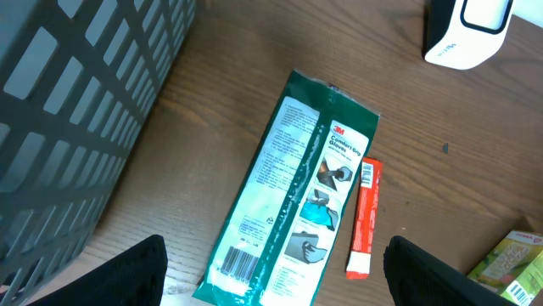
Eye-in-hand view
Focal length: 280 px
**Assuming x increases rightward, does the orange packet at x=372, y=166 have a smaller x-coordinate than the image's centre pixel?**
no

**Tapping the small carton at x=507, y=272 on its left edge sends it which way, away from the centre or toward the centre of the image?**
away from the centre

